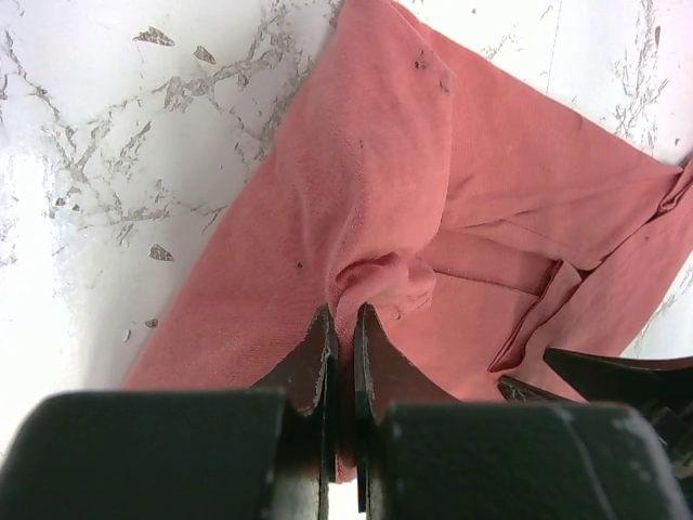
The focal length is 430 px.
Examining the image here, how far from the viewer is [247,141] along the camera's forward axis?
0.658ft

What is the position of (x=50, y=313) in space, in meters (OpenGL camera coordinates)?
(-0.129, -0.022, -0.179)

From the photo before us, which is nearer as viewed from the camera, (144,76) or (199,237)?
(144,76)

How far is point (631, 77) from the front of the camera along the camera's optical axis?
320mm

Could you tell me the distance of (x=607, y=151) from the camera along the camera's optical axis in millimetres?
313

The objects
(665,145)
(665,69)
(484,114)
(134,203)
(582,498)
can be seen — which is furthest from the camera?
(665,145)

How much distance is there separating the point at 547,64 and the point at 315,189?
201mm

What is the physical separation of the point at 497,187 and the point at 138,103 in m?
0.205

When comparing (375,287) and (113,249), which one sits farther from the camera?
(113,249)

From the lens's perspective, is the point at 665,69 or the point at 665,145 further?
the point at 665,145

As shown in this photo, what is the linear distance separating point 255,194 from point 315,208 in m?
0.038

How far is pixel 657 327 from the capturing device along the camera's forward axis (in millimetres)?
426

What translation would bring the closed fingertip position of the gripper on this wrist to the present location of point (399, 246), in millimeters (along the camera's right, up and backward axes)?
(21, 25, -29)

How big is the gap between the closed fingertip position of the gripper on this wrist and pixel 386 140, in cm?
7.5

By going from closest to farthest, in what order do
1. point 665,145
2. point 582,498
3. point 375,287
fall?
point 582,498, point 375,287, point 665,145

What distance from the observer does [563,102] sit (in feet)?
0.959

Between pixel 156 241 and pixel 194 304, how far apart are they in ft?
0.111

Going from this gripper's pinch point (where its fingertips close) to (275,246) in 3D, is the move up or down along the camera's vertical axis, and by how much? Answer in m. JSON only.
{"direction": "up", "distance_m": 0.026}

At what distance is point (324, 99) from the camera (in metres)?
0.178

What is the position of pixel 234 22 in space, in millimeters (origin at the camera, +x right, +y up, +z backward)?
(-52, 106, -186)

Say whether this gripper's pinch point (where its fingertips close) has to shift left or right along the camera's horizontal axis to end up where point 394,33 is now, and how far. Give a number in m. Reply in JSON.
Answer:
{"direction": "right", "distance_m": 0.021}

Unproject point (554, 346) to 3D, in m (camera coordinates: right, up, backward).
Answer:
(0.160, -0.067, -0.334)

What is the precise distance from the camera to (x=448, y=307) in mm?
279

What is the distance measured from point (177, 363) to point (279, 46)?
0.512 feet

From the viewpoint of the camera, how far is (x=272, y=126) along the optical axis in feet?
0.670

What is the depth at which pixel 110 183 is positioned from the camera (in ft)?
0.585

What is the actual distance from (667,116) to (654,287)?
151mm
